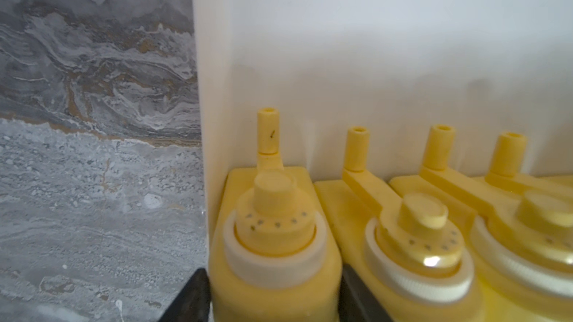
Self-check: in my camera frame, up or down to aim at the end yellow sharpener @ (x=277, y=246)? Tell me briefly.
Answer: Up from the camera's view.
